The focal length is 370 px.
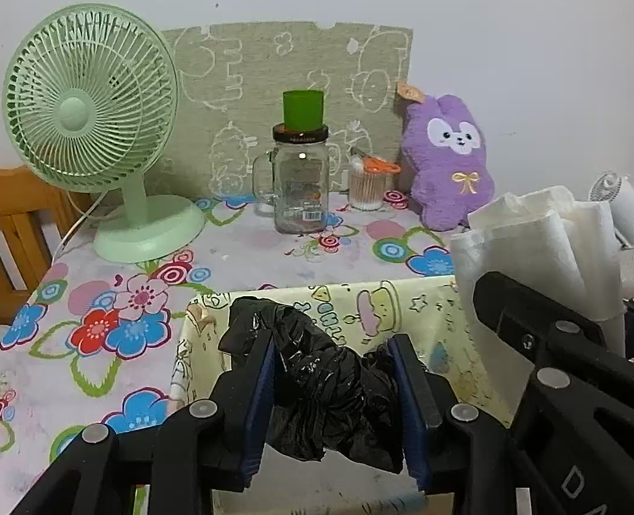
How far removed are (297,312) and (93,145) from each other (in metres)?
0.32

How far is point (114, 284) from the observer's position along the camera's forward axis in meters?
0.40

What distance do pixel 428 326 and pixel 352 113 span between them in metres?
0.40

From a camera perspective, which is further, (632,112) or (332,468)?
(632,112)

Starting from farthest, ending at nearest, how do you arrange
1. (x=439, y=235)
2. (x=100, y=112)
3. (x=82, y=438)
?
(x=439, y=235), (x=100, y=112), (x=82, y=438)

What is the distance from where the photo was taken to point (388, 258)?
452 mm

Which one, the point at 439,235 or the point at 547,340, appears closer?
the point at 547,340

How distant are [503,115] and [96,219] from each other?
739mm

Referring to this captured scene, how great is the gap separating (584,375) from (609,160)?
35.66 inches

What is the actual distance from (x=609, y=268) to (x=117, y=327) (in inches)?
15.78

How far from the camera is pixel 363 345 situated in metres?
0.27

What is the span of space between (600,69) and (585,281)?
793mm

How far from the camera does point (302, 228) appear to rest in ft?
1.60

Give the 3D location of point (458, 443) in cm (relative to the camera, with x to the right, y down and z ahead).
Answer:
(3.1, 4.2, 7.0)

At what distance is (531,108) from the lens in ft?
1.87

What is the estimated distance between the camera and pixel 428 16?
0.47 m

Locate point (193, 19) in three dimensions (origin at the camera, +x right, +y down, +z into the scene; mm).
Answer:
(-188, -352, 441)

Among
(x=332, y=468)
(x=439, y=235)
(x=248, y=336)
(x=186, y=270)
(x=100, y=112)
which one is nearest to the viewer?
(x=248, y=336)

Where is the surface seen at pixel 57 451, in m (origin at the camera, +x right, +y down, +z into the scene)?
(-0.216, 0.161, 0.215)

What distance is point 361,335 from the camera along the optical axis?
266 mm

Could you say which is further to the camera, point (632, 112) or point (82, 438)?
point (632, 112)

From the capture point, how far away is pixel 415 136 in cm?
51.2

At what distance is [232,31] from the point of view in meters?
0.46
